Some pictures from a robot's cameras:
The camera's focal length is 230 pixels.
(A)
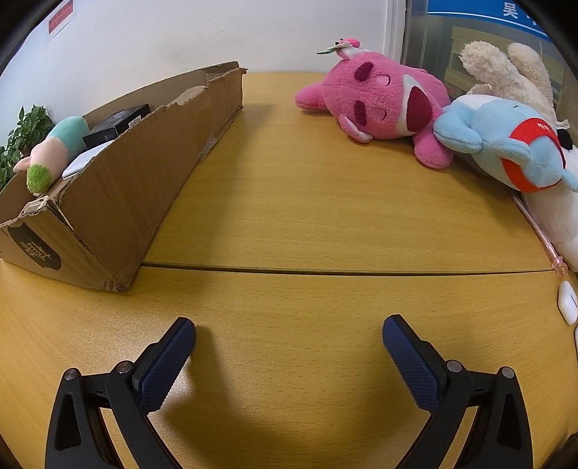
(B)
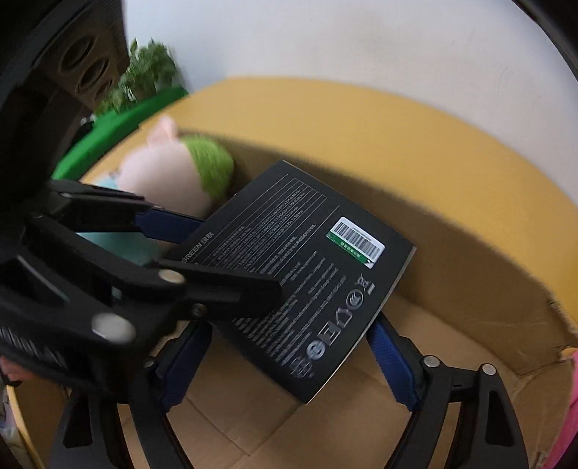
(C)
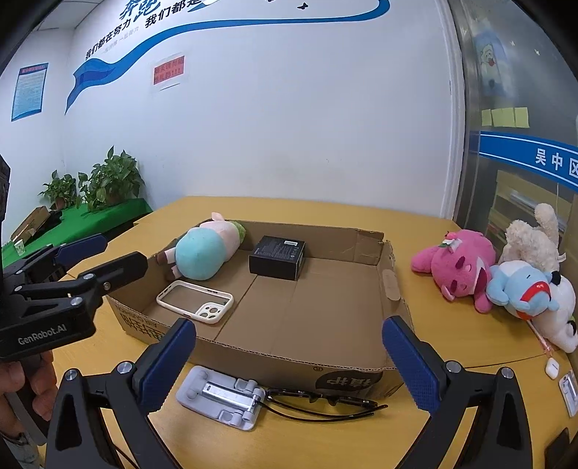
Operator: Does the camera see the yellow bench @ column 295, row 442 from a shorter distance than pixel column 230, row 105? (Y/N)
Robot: Y.
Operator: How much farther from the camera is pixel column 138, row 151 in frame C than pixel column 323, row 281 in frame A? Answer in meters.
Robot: 0.933
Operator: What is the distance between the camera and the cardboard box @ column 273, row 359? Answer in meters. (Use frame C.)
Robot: 0.192
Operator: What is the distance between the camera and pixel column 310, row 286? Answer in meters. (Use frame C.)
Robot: 0.419
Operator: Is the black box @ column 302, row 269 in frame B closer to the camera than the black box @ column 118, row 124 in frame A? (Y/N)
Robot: Y.
